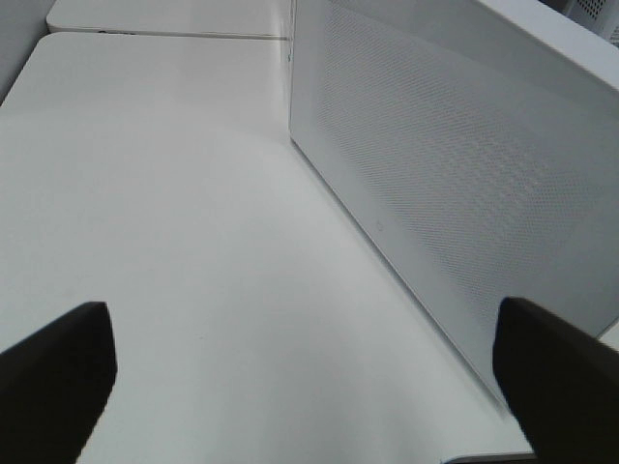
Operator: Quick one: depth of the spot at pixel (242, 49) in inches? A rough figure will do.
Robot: 26
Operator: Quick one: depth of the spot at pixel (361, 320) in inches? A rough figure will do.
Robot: 16
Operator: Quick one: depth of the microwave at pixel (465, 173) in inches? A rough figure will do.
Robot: 12
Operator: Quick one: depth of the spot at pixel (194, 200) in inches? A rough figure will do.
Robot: 19
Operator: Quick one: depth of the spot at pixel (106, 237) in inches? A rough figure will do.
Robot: 17
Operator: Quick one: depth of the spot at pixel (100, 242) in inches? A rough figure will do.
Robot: 17
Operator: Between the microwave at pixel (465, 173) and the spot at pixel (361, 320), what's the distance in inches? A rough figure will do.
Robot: 6
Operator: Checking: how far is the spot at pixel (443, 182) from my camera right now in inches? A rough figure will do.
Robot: 13
